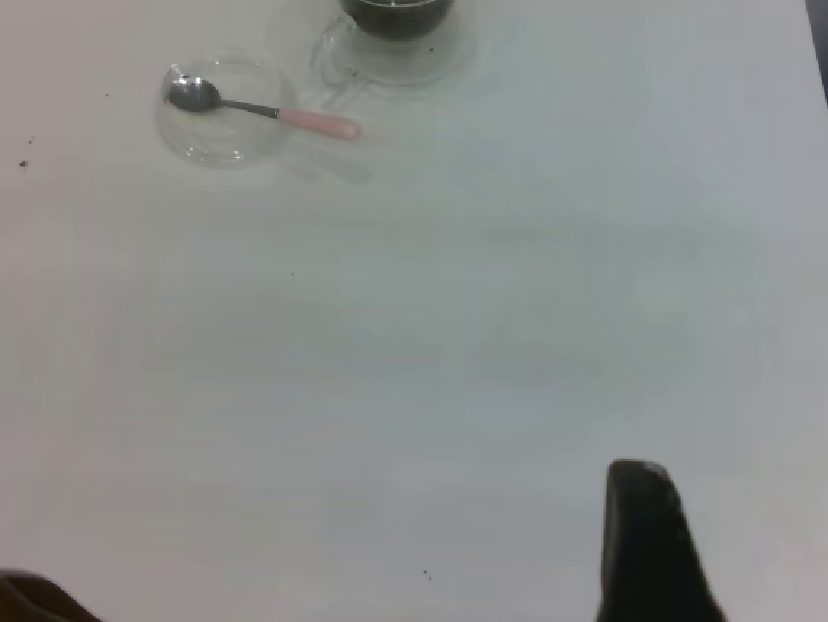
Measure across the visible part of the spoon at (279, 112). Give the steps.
Physical span ~ 13.0 cm
Edges: (164, 87), (360, 131)
Apparent span = sqrt((360 - 164)**2 + (131 - 87)**2) = 201 px
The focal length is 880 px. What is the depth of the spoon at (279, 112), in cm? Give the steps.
Distance = focal length * physical span / apparent span = 880 * 13.0 / 201 = 56.9 cm
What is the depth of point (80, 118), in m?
0.567
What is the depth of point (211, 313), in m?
0.505
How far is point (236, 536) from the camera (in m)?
0.445
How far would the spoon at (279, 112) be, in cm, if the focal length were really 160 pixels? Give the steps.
Distance = focal length * physical span / apparent span = 160 * 13.0 / 201 = 10.3 cm
